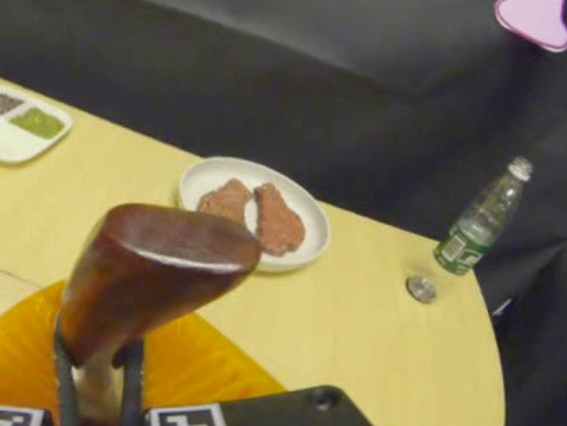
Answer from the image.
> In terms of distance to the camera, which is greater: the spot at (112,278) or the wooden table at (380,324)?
wooden table at (380,324)
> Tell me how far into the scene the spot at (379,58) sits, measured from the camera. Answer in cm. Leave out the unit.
67.9
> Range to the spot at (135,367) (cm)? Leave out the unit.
9.9
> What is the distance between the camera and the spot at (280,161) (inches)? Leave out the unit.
30.7
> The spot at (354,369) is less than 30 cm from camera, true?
no
